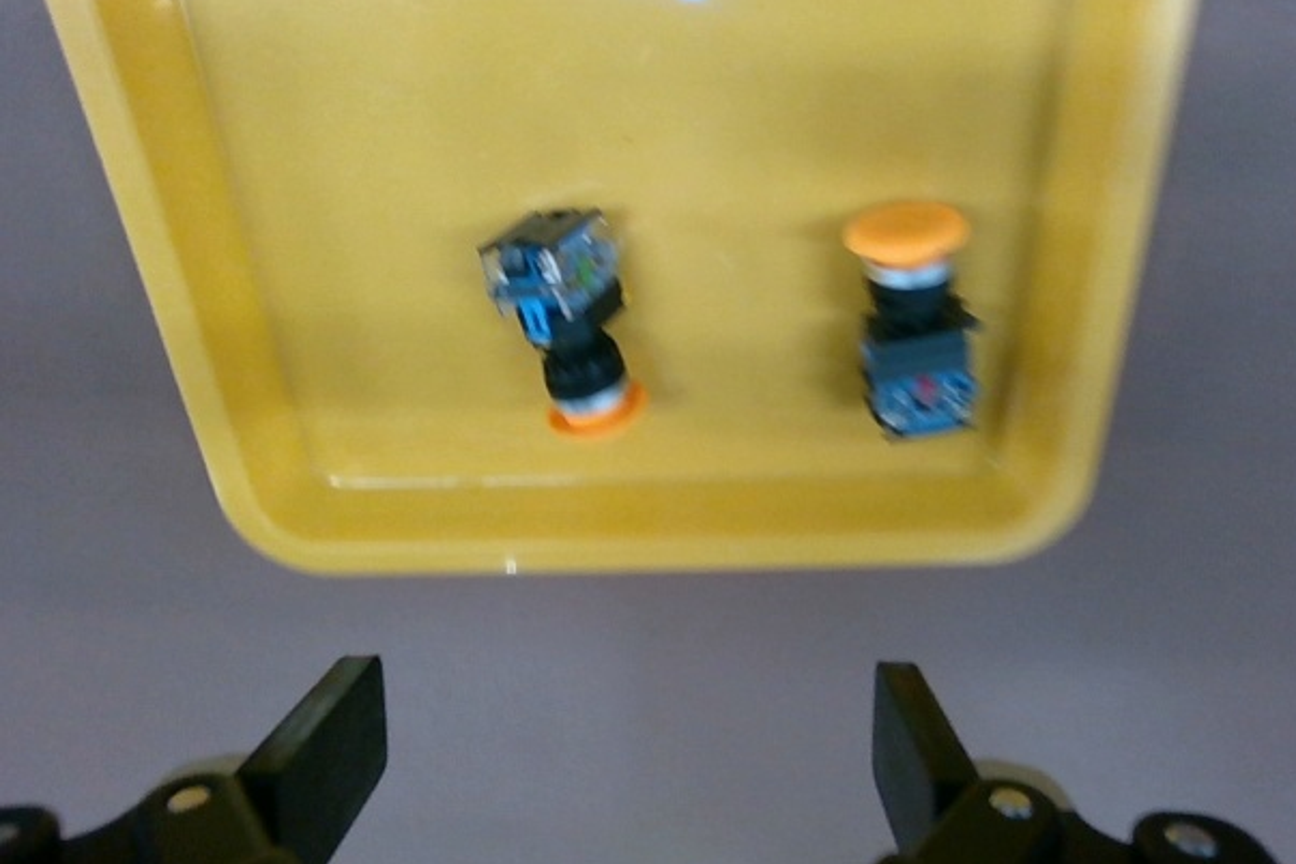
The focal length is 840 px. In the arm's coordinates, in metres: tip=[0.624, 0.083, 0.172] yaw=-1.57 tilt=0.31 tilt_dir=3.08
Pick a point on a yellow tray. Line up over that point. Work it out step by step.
Yellow tray: at (648, 52)
Going straight down, the gripper lands at: (668, 346)
Gap right in the image ≈ -0.004 m
Gap up in the image ≈ 0.106 m
Image right, in the arm's axes = (cos(yaw), sin(yaw)) = (cos(-1.57), sin(-1.57)) = (0.001, -1.000)
Image up, in the arm's axes = (-sin(yaw), cos(yaw)) = (1.000, 0.001)
Move = gap right × image right + gap up × image up = -0.004 × (0.001, -1.000) + 0.106 × (1.000, 0.001) = (0.106, 0.004) m
Target = tip + move = (0.624, 0.083) + (0.106, 0.004) = (0.730, 0.087) m
Distance to move = √(0.106² + 0.004²) = 0.106 m
Lined up to begin with (within 0.02 m)? 0.106 ≥ 0.02, so no
